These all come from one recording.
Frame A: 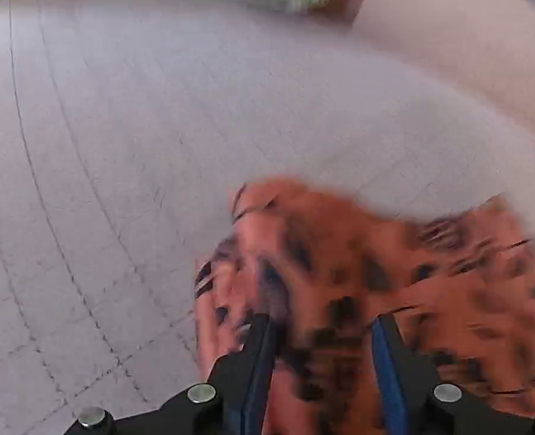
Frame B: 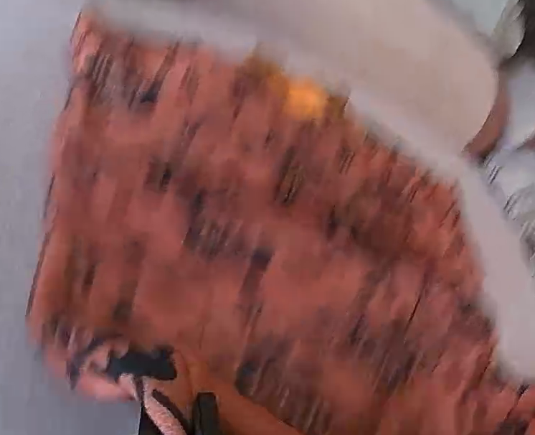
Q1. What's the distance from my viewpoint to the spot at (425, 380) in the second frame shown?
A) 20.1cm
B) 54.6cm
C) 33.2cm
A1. C) 33.2cm

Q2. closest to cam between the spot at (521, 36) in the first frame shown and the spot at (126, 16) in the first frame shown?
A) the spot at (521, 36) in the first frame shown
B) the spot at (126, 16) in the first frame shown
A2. B) the spot at (126, 16) in the first frame shown

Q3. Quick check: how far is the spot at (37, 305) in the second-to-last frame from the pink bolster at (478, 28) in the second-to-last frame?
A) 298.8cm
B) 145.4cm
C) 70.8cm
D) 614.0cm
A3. C) 70.8cm

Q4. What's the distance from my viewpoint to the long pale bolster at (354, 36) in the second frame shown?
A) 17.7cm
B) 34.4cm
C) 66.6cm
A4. C) 66.6cm

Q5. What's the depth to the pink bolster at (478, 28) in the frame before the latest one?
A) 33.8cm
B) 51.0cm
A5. B) 51.0cm

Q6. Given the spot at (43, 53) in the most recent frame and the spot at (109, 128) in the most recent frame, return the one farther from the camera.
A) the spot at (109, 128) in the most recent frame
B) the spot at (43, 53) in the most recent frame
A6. B) the spot at (43, 53) in the most recent frame

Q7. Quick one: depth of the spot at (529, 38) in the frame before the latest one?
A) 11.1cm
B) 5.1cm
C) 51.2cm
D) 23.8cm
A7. C) 51.2cm

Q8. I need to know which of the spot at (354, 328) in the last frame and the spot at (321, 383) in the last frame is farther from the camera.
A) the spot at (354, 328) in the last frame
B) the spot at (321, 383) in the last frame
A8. A) the spot at (354, 328) in the last frame

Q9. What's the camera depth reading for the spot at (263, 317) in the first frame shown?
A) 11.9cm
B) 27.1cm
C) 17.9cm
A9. A) 11.9cm

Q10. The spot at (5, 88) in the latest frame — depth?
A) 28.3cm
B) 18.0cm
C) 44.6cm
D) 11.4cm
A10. A) 28.3cm

